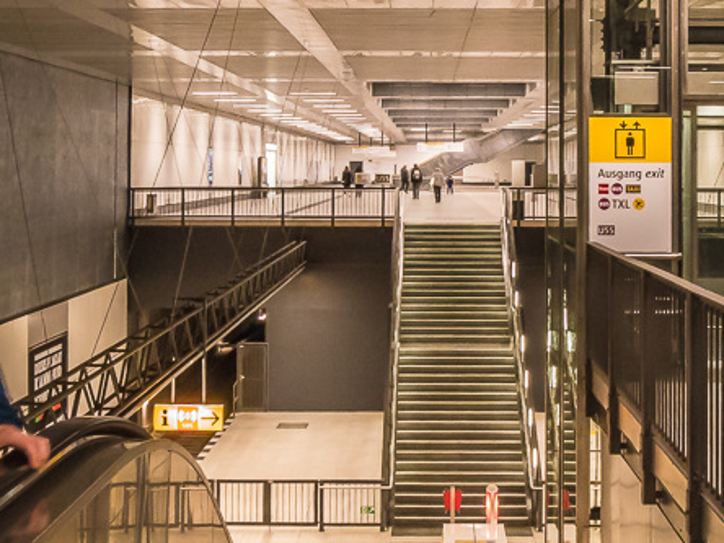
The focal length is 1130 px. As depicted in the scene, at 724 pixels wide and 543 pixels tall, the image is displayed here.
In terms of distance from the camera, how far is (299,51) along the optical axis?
18868 mm

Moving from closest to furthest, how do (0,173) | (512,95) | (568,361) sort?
(568,361) → (0,173) → (512,95)

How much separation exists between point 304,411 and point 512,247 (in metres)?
7.46

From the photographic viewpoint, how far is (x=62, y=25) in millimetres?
15182

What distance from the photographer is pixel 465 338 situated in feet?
76.1

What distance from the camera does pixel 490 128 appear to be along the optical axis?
181ft

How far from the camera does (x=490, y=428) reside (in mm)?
21440

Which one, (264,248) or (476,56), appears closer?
(476,56)

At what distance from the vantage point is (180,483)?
3.95m

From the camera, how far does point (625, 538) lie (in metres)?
6.47

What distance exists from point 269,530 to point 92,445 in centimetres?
1686

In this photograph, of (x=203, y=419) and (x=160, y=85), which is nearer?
(x=203, y=419)

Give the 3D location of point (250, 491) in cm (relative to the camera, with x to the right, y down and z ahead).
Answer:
(-197, 394, 2066)

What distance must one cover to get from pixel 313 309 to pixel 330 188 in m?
3.08

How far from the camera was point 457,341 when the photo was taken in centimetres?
2313

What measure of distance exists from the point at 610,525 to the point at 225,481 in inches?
485

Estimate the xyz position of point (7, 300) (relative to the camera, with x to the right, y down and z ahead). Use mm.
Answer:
(-5315, 432, 17576)

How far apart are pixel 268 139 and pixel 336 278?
20.5 metres

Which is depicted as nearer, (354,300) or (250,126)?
(354,300)

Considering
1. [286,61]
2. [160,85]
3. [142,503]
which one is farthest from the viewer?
[160,85]

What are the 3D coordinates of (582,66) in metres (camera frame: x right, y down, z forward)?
(1.58, -1.47, 7.94)

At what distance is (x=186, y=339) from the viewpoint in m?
16.7

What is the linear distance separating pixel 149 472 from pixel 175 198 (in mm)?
26831
